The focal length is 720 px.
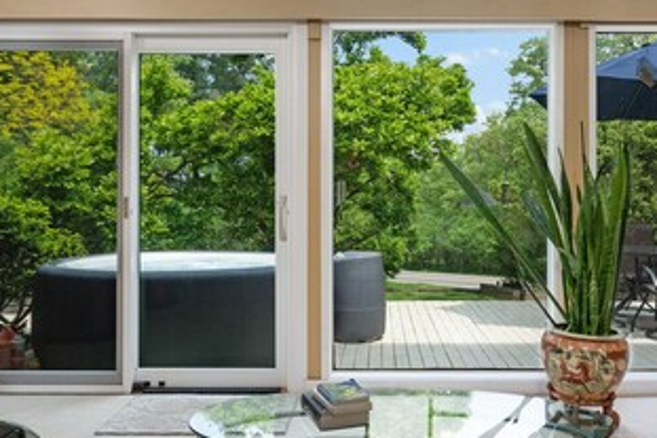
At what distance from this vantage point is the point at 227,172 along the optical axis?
4116mm

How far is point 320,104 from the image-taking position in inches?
156

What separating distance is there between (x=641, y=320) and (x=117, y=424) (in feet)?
9.63

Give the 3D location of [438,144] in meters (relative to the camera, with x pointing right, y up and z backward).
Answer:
(0.63, 0.42, -4.10)

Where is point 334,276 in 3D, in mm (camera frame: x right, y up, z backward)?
(44, -325, -4129)

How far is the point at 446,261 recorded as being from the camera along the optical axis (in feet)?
13.5

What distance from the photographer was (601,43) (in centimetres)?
397

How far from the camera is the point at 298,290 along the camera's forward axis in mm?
3976

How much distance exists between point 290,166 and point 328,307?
809 mm

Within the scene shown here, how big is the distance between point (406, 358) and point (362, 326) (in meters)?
0.31

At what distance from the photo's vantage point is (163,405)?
3.79 m

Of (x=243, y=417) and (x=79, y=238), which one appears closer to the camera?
(x=243, y=417)

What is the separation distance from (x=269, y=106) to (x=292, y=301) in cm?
109

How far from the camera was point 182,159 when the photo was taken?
4.15 metres

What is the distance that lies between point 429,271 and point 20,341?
2.33 metres

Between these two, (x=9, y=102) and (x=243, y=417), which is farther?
(x=9, y=102)

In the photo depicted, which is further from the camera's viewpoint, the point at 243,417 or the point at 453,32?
the point at 453,32

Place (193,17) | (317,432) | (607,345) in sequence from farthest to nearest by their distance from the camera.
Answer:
(193,17) → (607,345) → (317,432)

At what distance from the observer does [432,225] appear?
409 cm

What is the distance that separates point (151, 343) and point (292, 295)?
33.9 inches

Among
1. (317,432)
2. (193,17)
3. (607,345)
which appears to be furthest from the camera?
(193,17)

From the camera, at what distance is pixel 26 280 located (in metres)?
4.18

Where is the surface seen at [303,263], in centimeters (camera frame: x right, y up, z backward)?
(-13, -24, -398)
